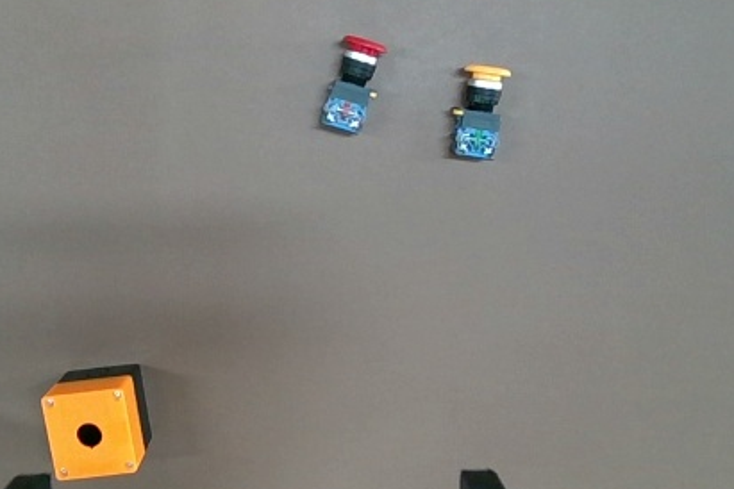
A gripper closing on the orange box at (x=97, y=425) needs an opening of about 86 millimeters.
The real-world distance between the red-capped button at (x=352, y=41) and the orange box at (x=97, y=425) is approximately 390 millimeters.
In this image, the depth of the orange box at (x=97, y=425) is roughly 589 millimeters.
